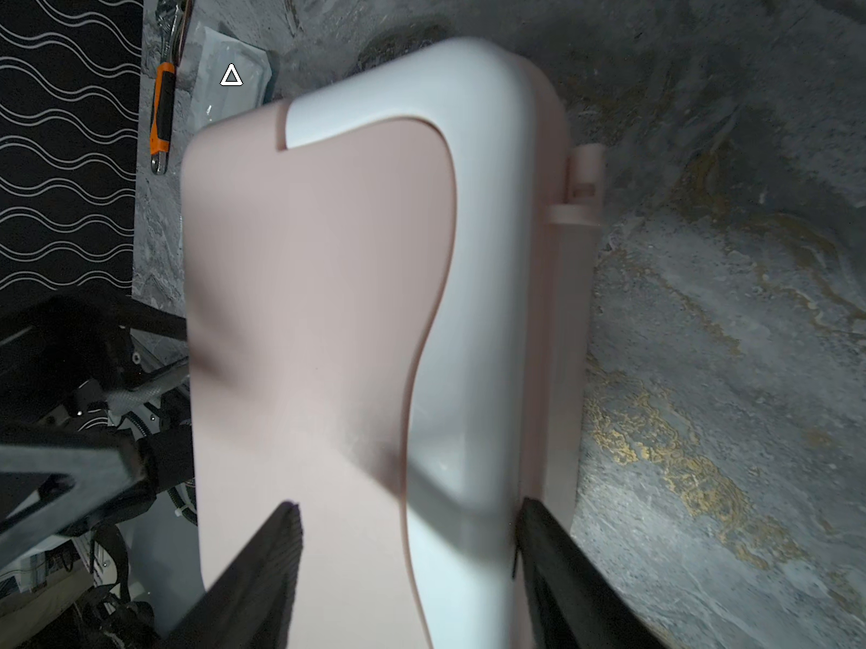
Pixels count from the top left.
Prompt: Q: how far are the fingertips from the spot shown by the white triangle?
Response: Approx. 422 mm

